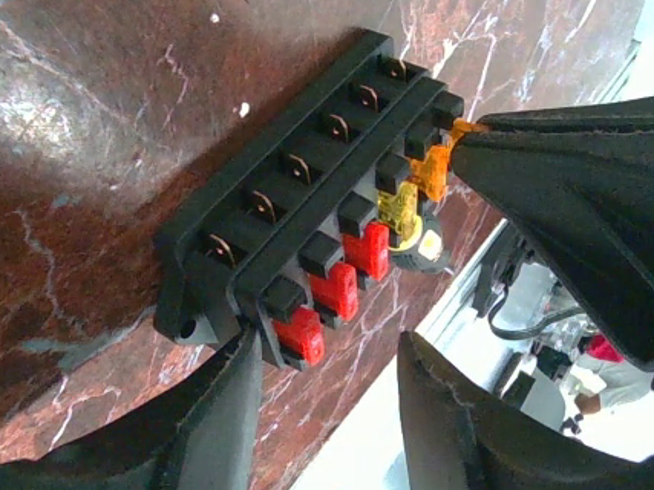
<question>Forward gap along the gripper's axis between gripper tips and the black rectangular plastic fuse box at pixel 299,155? [m]</question>
<answer>0.04 meters.</answer>
